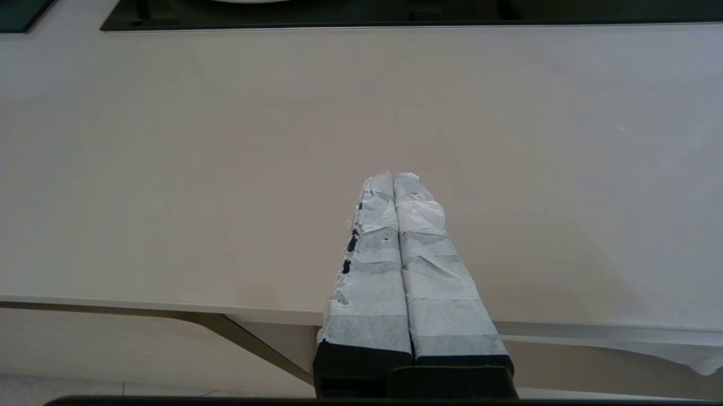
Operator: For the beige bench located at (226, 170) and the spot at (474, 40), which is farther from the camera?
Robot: spot at (474, 40)
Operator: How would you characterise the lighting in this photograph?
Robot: Soft and rather dim
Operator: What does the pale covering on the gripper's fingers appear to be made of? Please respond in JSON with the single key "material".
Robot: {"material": "tape"}
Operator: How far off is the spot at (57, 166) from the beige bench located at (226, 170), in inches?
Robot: 5.6
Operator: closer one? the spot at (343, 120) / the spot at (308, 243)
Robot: spot at (308, 243)
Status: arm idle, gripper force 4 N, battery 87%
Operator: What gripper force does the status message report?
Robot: 4 N
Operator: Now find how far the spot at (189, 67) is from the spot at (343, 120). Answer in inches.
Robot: 6.5
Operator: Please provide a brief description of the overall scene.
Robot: A gripper with two fingers wrapped in worn, pale tape extends over a plain, light-coloured countertop. A glossy black surface runs along the far edge of the view, with part of a white object resting on it. Pale surfaces are visible below the near edge of the countertop.
